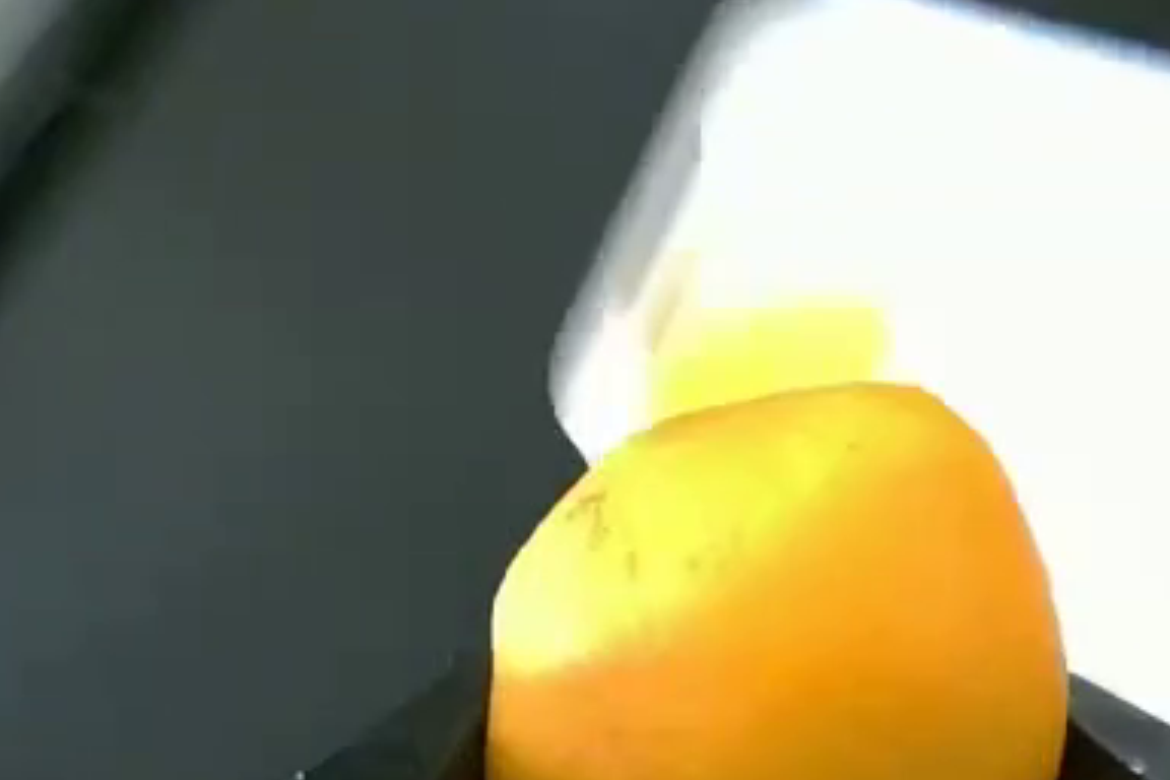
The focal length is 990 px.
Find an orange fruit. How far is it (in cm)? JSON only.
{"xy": [778, 693], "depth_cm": 7.7}
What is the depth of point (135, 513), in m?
0.34
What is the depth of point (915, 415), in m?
0.09
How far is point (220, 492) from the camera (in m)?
0.33
